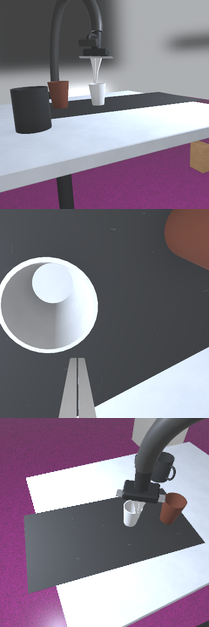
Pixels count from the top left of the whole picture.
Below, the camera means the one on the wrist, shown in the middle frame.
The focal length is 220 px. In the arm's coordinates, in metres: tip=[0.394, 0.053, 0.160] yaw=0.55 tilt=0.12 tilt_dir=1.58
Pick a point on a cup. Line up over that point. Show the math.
Cup: at (46, 304)
Where the gripper would land: (72, 321)
Offset right in the image ~ -0.025 m
Offset up in the image ~ 0.022 m
Image right, in the arm's axes = (cos(yaw), sin(yaw)) = (cos(0.55), sin(0.55)) = (0.853, 0.523)
Image up, in the arm's axes = (-sin(yaw), cos(yaw)) = (-0.523, 0.853)
Move = offset right * image right + offset up * image up = -0.025 * (0.853, 0.523) + 0.022 * (-0.523, 0.853) = (-0.033, 0.006) m
New position = tip + move = (0.394, 0.053) + (-0.033, 0.006) = (0.361, 0.059) m
Distance to move = sqrt((-0.033)**2 + 0.006**2) = 0.034 m
Lined up to begin with (within 0.02 m)? 0.034 >= 0.02, so no
